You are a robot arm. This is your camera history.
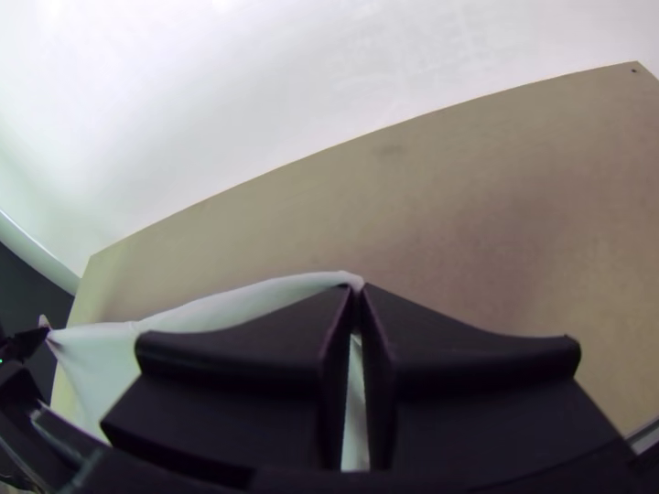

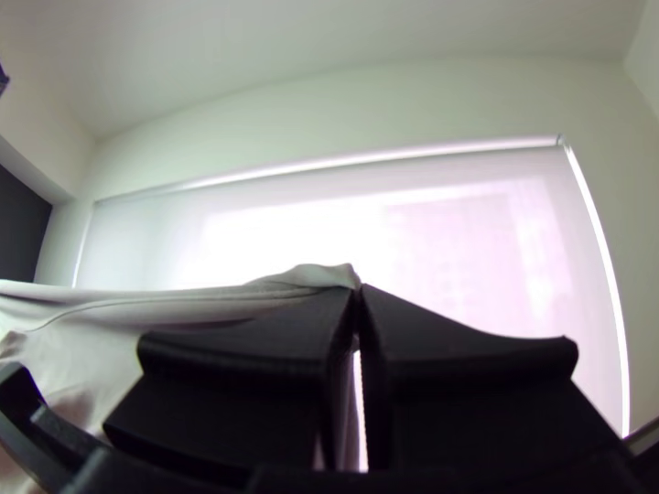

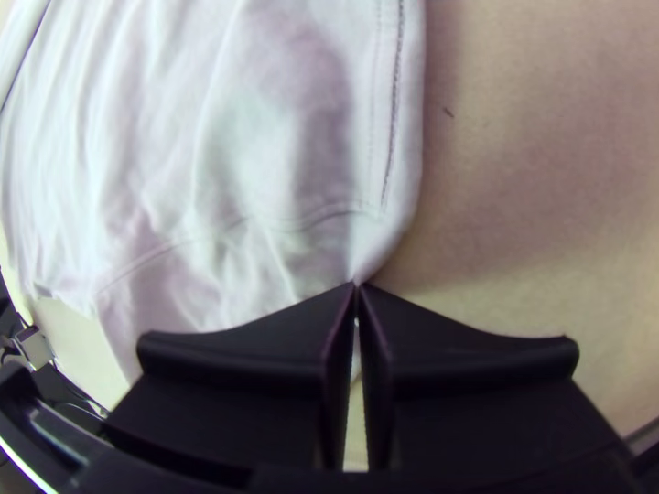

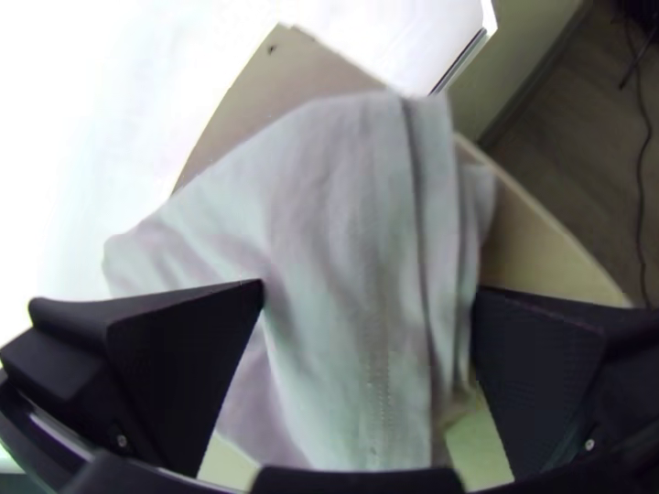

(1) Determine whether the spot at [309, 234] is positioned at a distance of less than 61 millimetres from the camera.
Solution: No
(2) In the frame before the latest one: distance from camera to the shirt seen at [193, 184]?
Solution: Roughly 117 millimetres.
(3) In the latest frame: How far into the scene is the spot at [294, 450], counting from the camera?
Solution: 120 millimetres or so.
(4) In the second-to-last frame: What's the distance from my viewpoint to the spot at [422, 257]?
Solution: That's 105 millimetres.
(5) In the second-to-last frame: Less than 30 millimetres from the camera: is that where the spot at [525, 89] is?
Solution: No
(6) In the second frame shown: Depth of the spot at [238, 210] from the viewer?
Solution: Close to 840 millimetres.
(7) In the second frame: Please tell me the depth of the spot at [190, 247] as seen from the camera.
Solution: The camera is 834 millimetres from the spot at [190, 247].
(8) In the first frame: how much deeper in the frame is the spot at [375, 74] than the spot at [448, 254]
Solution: Roughly 83 millimetres farther from the camera.
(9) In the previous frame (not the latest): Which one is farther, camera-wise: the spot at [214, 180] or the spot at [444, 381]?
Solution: The spot at [214, 180].
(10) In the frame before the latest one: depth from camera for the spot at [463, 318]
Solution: Approximately 109 millimetres.
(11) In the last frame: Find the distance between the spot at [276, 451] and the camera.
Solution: I'd say 120 millimetres.
